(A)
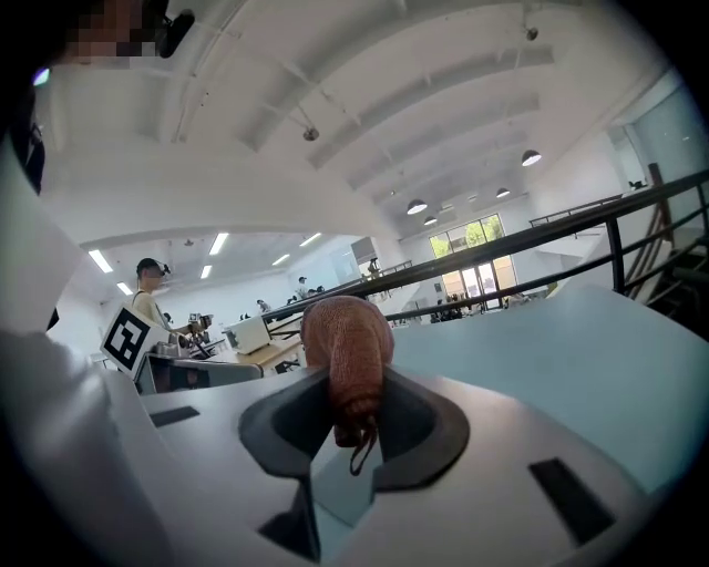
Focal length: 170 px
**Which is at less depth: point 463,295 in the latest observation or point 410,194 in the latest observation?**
point 410,194 in the latest observation

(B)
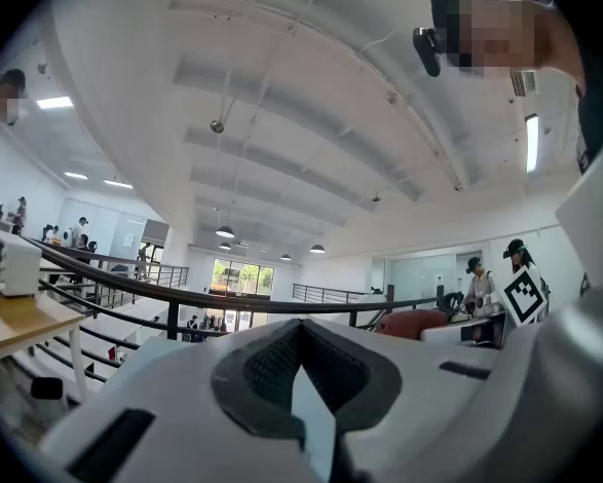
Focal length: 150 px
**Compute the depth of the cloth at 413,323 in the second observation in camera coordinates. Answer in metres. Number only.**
0.18

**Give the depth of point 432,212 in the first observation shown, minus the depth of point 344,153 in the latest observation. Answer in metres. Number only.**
2.74

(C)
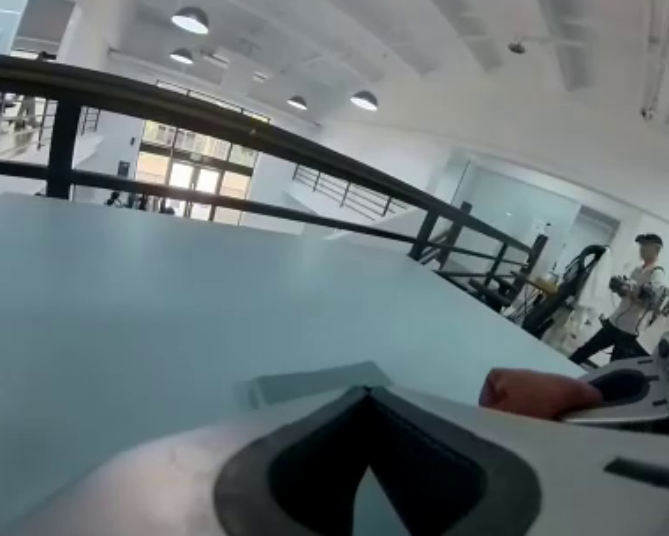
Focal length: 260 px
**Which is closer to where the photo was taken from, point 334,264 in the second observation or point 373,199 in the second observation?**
point 373,199 in the second observation

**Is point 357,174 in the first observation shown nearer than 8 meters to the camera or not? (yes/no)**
yes

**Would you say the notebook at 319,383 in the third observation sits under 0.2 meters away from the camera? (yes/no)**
no

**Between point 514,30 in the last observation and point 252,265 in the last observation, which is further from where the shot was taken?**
point 514,30 in the last observation

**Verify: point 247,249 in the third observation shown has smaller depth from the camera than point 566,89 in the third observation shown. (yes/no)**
yes

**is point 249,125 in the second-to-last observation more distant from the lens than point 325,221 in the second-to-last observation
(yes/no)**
no

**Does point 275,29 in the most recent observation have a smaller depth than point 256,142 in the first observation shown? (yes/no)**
no

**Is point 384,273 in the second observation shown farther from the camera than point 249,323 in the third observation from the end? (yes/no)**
yes

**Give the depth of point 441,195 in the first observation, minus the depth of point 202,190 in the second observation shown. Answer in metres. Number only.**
0.94

